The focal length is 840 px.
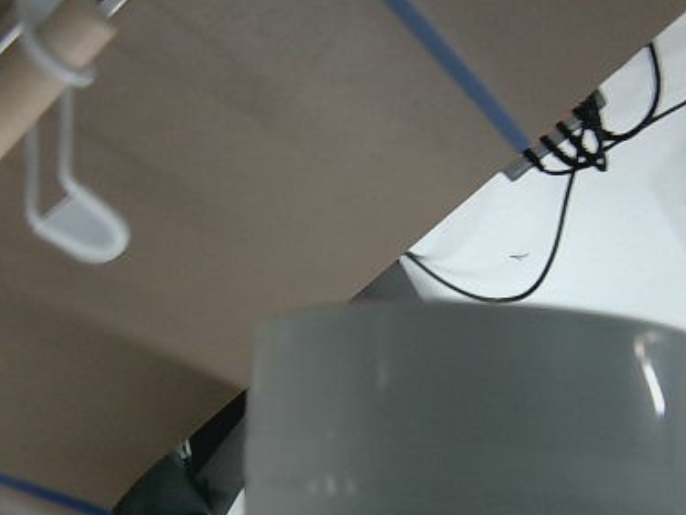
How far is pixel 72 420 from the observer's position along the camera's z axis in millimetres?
550

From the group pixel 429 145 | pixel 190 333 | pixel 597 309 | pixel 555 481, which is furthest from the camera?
pixel 597 309

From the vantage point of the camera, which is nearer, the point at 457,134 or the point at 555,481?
the point at 555,481

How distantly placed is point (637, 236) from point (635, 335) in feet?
2.306

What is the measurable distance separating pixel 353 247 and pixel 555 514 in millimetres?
419

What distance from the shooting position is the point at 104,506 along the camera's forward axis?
61.9 cm

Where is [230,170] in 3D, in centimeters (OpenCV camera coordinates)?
(-6.0, -4.7, 45.9)

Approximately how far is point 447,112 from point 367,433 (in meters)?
0.382

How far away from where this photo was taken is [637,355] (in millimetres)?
115

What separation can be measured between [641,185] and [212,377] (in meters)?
0.410

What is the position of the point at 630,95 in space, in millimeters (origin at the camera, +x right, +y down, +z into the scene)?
(219, -123, 641)

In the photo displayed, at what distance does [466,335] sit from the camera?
0.112m

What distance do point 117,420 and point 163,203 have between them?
18.1 cm

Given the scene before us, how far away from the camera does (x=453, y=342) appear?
11.2 cm

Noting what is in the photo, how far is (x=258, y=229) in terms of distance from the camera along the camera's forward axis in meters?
0.492

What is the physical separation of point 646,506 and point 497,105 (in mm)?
394

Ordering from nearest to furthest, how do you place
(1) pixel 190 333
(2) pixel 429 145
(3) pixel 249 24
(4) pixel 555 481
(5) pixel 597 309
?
(4) pixel 555 481 → (3) pixel 249 24 → (2) pixel 429 145 → (1) pixel 190 333 → (5) pixel 597 309

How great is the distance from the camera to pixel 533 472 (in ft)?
0.356

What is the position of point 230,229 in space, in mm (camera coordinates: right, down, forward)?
(-64, -16, 486)

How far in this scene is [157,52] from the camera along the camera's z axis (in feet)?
1.316

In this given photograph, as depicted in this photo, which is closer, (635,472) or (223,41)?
(635,472)

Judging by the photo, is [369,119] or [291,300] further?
[291,300]

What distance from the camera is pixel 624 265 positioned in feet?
2.632
